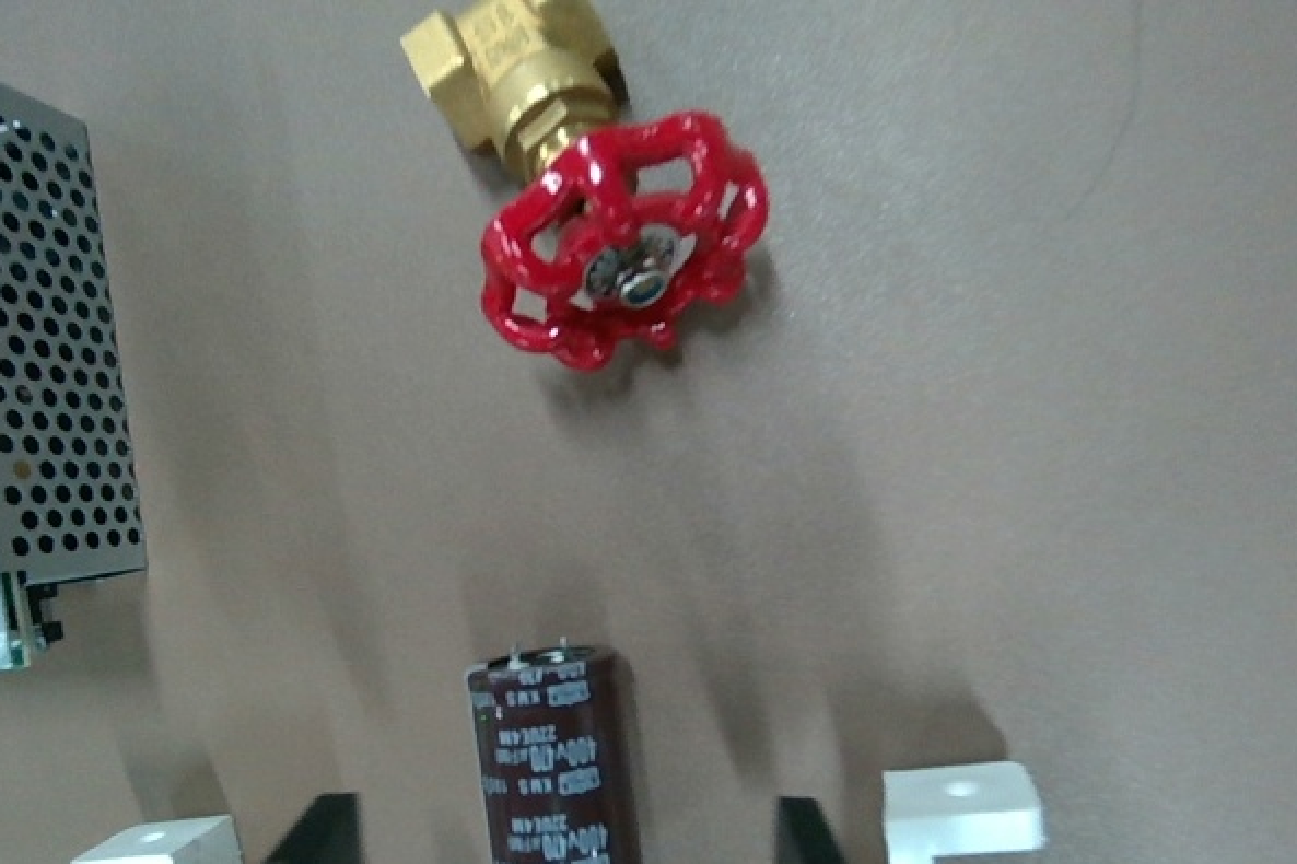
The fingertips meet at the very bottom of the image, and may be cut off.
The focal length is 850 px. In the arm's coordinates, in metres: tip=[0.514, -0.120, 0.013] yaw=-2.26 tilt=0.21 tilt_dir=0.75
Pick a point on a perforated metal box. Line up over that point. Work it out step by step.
Perforated metal box: at (25, 416)
Spot straight below the gripper: (566, 854)
Gap right in the picture ~ -0.114 m
Gap up in the picture ~ 0.088 m
Picture right, in the arm's axes = (cos(yaw), sin(yaw)) = (cos(-2.26), sin(-2.26)) = (-0.636, -0.772)
Picture up, in the arm's axes = (-sin(yaw), cos(yaw)) = (0.772, -0.636)
Move = gap right * picture right + gap up * picture up = -0.114 * (-0.636, -0.772) + 0.088 * (0.772, -0.636) = (0.140, 0.032) m
New position = tip + move = (0.514, -0.120) + (0.140, 0.032) = (0.654, -0.088) m
Distance to move = sqrt(0.140**2 + 0.032**2) = 0.144 m
Lined up before moving (within 0.02 m)? 0.144 >= 0.02, so no
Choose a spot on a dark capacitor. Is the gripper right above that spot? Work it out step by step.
Dark capacitor: at (550, 777)
Spot straight below the gripper: (566, 854)
Gap right in the picture ~ 0.000 m
Gap up in the picture ~ 0.019 m
Picture right, in the arm's axes = (cos(yaw), sin(yaw)) = (cos(-2.26), sin(-2.26)) = (-0.636, -0.772)
Picture up, in the arm's axes = (-sin(yaw), cos(yaw)) = (0.772, -0.636)
Move = gap right * picture right + gap up * picture up = 0.000 * (-0.636, -0.772) + 0.019 * (0.772, -0.636) = (0.015, -0.012) m
New position = tip + move = (0.514, -0.120) + (0.015, -0.012) = (0.529, -0.132) m
Distance to move = sqrt(0.015**2 + (-0.012)**2) = 0.019 m
Lined up (within 0.02 m)? 0.019 < 0.02, so yes
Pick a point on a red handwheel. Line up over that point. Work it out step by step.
Red handwheel: at (626, 239)
Spot straight below the gripper: (566, 854)
Gap right in the picture ~ 0.020 m
Gap up in the picture ~ 0.108 m
Picture right, in the arm's axes = (cos(yaw), sin(yaw)) = (cos(-2.26), sin(-2.26)) = (-0.636, -0.772)
Picture up, in the arm's axes = (-sin(yaw), cos(yaw)) = (0.772, -0.636)
Move = gap right * picture right + gap up * picture up = 0.020 * (-0.636, -0.772) + 0.108 * (0.772, -0.636) = (0.071, -0.084) m
New position = tip + move = (0.514, -0.120) + (0.071, -0.084) = (0.585, -0.204) m
Distance to move = sqrt(0.071**2 + (-0.084)**2) = 0.110 m
Lined up before moving (within 0.02 m)? 0.110 >= 0.02, so no
